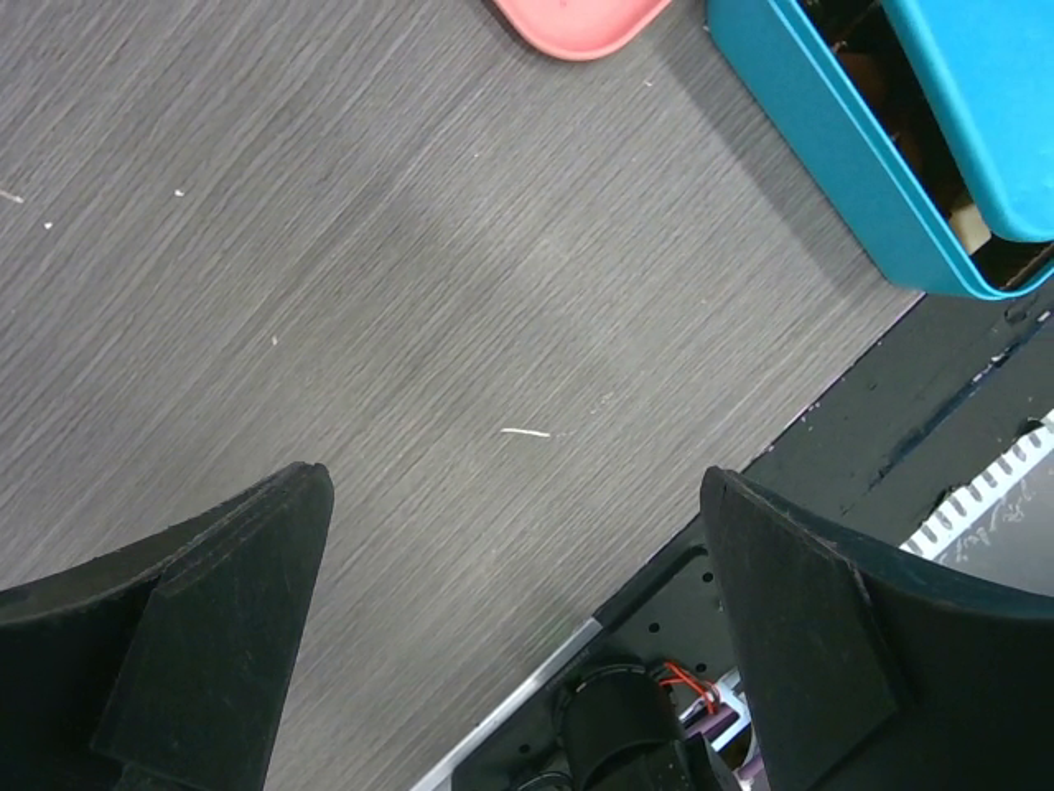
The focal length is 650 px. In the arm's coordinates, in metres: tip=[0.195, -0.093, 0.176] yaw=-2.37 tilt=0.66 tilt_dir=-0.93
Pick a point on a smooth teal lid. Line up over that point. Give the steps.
Smooth teal lid: at (979, 53)
Where the gripper would land: (481, 362)
Offset right in the picture ≈ 0.177 m
Offset up in the picture ≈ 0.122 m
Picture right, in the arm's axes = (cos(yaw), sin(yaw)) = (cos(-2.37), sin(-2.37)) = (-0.717, -0.697)
Picture up, in the arm's axes = (-sin(yaw), cos(yaw)) = (0.697, -0.717)
Move = offset right × picture right + offset up × picture up = 0.177 × (-0.717, -0.697) + 0.122 × (0.697, -0.717) = (-0.042, -0.211) m
Target = tip + move = (0.195, -0.093) + (-0.042, -0.211) = (0.153, -0.304) m
Length of the move = √((-0.042)² + (-0.211)²) = 0.215 m
Lined up before the move (within 0.02 m)? 0.215 ≥ 0.02, so no
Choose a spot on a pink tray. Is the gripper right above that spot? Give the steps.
Pink tray: at (565, 28)
Where the gripper would land: (481, 362)
Offset right in the picture ≈ 0.037 m
Offset up in the picture ≈ 0.144 m
Picture right, in the arm's axes = (cos(yaw), sin(yaw)) = (cos(-2.37), sin(-2.37)) = (-0.717, -0.697)
Picture up, in the arm's axes = (-sin(yaw), cos(yaw)) = (0.697, -0.717)
Move = offset right × picture right + offset up × picture up = 0.037 × (-0.717, -0.697) + 0.144 × (0.697, -0.717) = (0.074, -0.129) m
Target = tip + move = (0.195, -0.093) + (0.074, -0.129) = (0.269, -0.222) m
Length of the move = √(0.074² + (-0.129)²) = 0.149 m
Lined up (within 0.02 m)? 0.149 ≥ 0.02, so no
